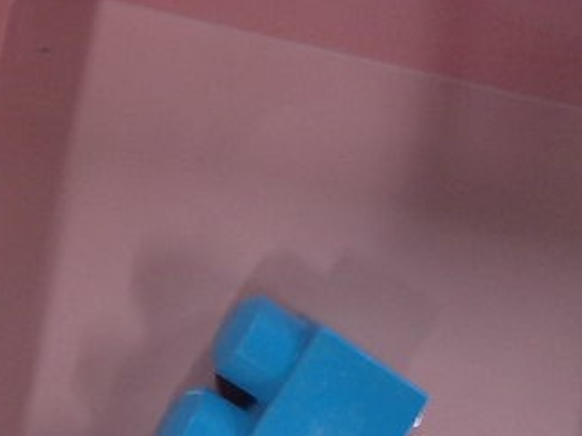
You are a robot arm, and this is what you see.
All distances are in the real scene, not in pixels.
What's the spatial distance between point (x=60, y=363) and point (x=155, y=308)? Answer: Just about 0.036 metres.
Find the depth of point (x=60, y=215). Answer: 0.269 metres.
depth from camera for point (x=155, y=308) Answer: Estimated at 0.276 metres.
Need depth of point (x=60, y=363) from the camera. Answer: Approximately 0.269 metres.
